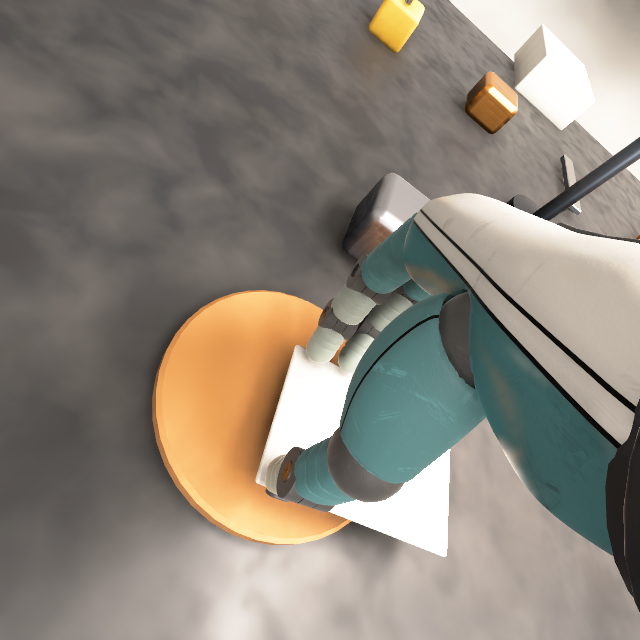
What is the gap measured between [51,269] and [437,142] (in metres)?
0.389

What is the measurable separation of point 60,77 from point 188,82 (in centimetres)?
8.0

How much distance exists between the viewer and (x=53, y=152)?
21.2 centimetres

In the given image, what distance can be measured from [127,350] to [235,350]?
4.7 cm

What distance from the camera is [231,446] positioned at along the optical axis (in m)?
0.182

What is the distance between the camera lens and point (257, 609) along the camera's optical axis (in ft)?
0.550

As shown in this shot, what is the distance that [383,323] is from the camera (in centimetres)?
19.4

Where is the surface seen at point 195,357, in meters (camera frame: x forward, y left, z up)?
(0.192, 0.056, -0.017)

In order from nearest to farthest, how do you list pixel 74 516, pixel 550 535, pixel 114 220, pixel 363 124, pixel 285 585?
pixel 74 516, pixel 285 585, pixel 114 220, pixel 550 535, pixel 363 124

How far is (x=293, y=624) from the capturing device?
17.2 centimetres

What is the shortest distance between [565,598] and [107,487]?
10.35 inches

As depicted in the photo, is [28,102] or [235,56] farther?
[235,56]

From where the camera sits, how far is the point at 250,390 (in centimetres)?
19.8

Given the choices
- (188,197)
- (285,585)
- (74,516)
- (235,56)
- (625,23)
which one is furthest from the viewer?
(625,23)

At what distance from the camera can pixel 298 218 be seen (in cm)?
28.2

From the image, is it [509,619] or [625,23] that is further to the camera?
[625,23]

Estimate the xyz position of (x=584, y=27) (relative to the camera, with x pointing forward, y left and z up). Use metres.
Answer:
(1.112, -0.688, 0.760)

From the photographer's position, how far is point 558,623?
0.791ft

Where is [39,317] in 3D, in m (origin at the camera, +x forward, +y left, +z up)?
(0.175, 0.115, 0.001)

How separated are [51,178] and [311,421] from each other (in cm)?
16.9

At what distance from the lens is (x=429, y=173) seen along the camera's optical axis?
405 millimetres

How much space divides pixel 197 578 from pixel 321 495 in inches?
2.99

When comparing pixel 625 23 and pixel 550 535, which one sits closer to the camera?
pixel 550 535
